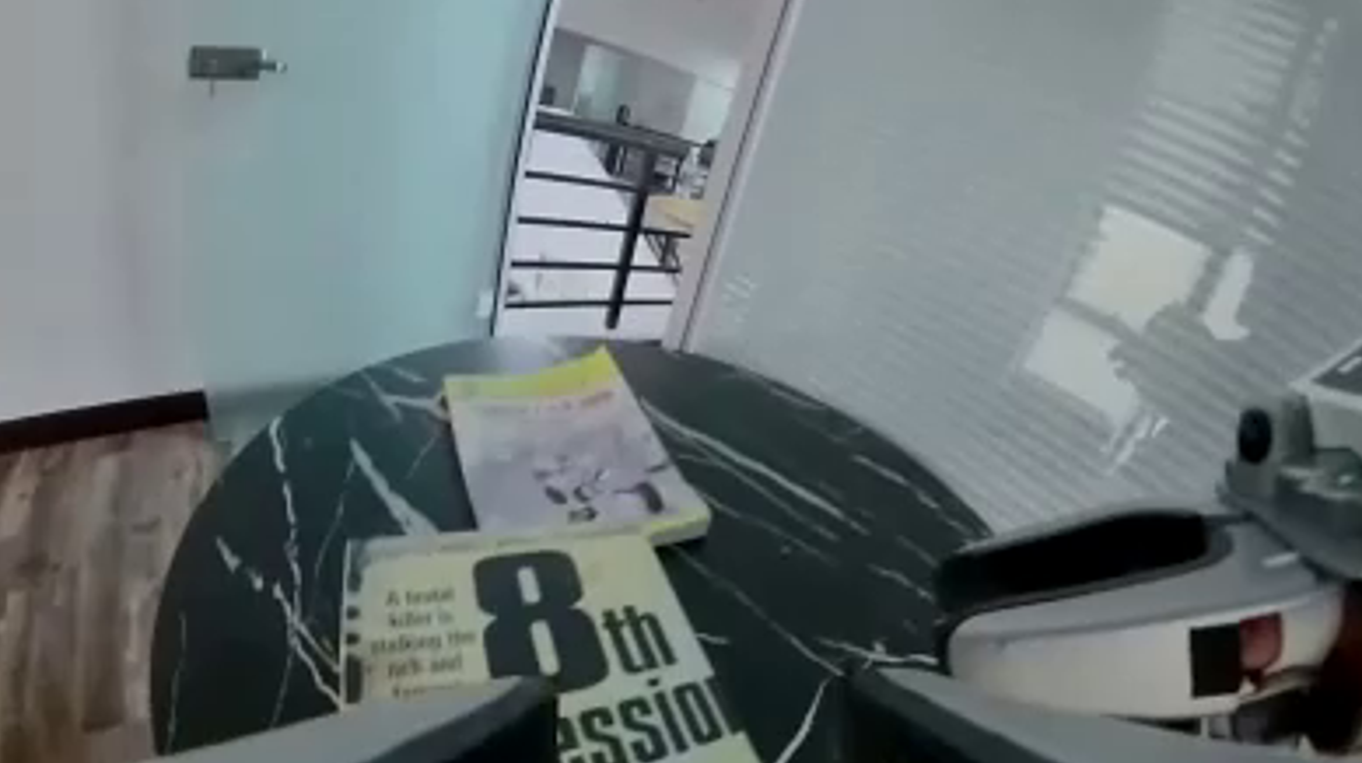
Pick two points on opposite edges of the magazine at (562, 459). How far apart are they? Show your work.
Physical span ≈ 18.2 cm
Edges: (465, 478), (661, 440)
Span in pixels = √((661 − 465)² + (478 − 440)²) = 200 px
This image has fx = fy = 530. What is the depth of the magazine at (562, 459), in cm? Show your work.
Depth = focal length × physical span / span in pixels = 530 × 18.2 / 200 = 48.2 cm
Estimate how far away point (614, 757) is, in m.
0.203
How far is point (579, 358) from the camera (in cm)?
60.7
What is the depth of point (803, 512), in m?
0.507
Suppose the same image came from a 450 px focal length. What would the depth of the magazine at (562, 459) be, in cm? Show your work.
Depth = focal length × physical span / span in pixels = 450 × 18.2 / 200 = 41.0 cm
